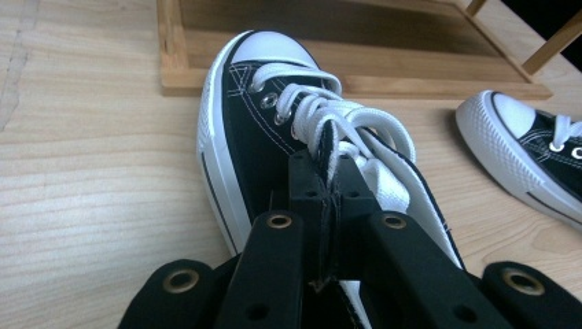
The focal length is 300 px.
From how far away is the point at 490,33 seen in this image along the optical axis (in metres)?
0.437

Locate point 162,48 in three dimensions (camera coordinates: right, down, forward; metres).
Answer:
(-0.098, -0.089, 0.229)

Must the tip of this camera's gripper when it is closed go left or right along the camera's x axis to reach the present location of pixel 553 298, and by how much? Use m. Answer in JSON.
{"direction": "right", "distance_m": 0.037}

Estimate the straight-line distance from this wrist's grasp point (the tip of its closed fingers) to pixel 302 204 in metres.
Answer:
0.033

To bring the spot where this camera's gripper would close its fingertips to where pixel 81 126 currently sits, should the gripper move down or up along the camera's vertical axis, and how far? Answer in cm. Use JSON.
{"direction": "up", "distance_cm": 3.0}

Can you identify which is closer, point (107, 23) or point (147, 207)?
point (147, 207)

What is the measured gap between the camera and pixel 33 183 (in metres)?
0.157

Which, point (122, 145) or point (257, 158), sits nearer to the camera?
point (257, 158)

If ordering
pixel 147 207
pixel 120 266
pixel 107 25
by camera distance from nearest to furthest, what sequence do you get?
pixel 120 266, pixel 147 207, pixel 107 25

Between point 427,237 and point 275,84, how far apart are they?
0.123 meters

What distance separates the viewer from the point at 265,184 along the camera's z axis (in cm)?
12.7

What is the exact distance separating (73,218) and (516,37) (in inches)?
24.88

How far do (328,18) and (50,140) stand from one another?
29.2 cm

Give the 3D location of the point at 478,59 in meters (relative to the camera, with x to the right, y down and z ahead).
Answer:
(0.247, -0.137, 0.386)

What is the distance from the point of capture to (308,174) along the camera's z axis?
93mm

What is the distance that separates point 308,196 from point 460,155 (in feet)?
0.794

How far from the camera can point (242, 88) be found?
0.538 ft

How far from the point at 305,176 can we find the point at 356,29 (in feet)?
1.002

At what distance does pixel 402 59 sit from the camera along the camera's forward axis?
33.3 cm

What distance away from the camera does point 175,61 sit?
0.225 metres

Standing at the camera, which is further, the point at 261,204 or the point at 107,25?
the point at 107,25

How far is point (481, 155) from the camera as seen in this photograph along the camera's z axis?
256mm

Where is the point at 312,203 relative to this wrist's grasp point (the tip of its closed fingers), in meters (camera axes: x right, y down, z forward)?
(-0.005, 0.004, -0.032)

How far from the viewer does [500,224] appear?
0.234 meters

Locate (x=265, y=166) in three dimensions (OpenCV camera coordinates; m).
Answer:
(-0.011, 0.001, 0.134)

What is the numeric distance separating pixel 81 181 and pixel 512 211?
0.314m

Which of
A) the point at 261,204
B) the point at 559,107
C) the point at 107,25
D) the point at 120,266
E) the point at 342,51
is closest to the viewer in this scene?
the point at 261,204
